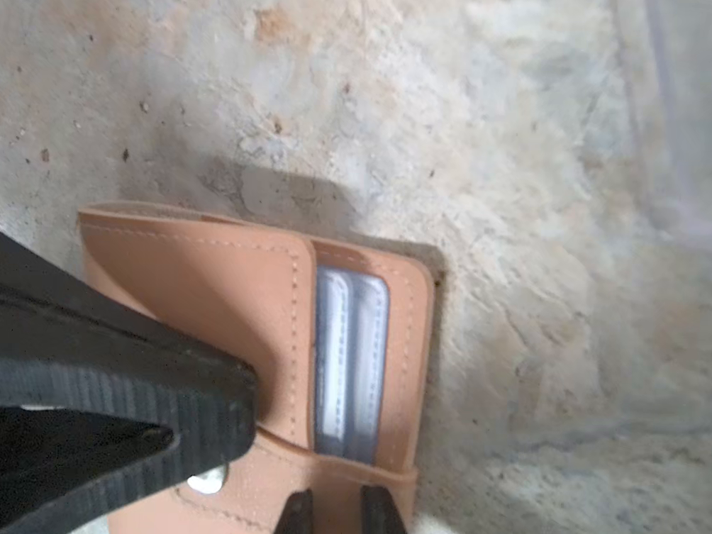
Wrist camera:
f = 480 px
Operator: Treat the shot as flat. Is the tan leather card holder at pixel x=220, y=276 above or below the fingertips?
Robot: Above.
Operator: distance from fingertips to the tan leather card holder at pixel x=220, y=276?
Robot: 5.1 cm.
